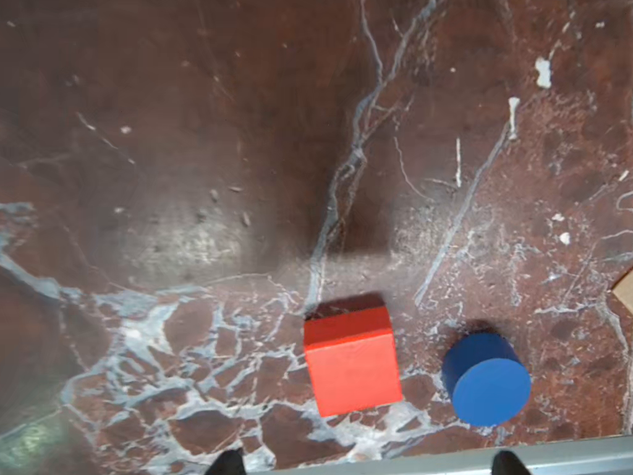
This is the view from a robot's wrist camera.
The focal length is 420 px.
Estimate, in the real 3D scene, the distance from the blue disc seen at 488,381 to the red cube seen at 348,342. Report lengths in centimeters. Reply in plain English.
A straight line from the blue disc seen at 488,381 to the red cube seen at 348,342 would be 5.5 centimeters long.

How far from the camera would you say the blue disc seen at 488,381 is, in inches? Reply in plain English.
The blue disc seen at 488,381 is at a depth of 6.0 inches.

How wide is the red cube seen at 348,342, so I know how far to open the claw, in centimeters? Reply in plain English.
Side to side, the width of the red cube seen at 348,342 is about 3.0 centimeters.

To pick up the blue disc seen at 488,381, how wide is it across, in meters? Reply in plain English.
A grasp on the blue disc seen at 488,381 requires a jaw opening of about 0.028 meters.

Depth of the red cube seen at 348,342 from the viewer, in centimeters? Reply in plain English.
From the viewpoint of this photo, the red cube seen at 348,342 is 13.9 centimeters away.

